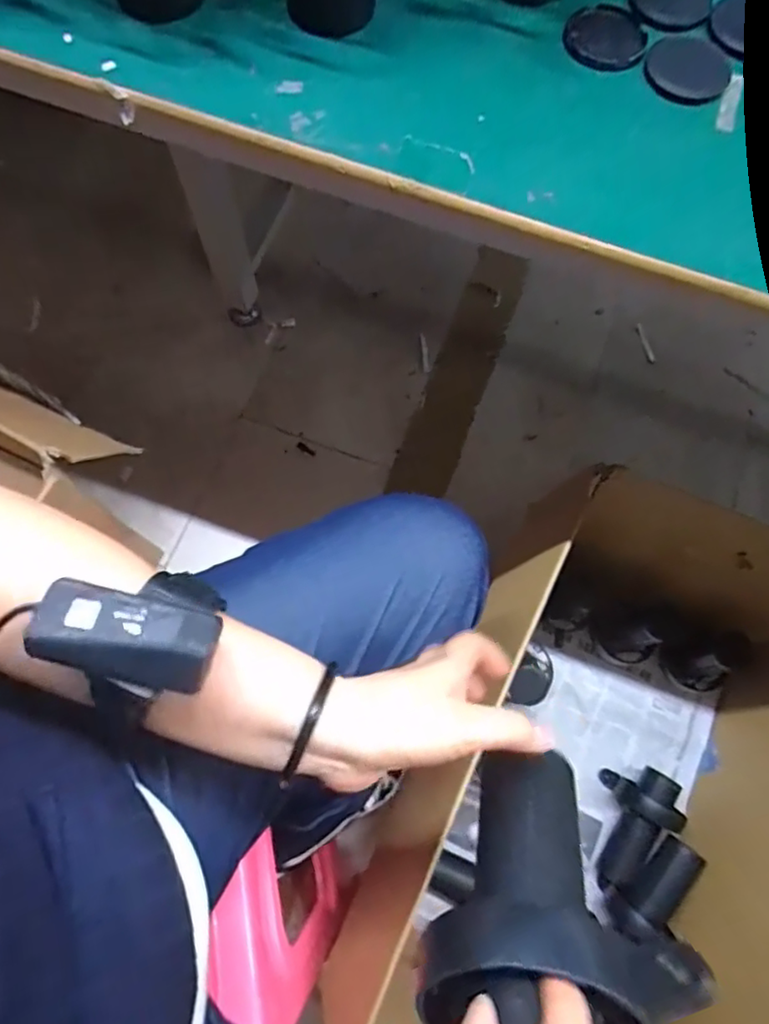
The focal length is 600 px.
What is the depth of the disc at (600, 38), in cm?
37.4
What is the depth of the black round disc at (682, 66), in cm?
36.6
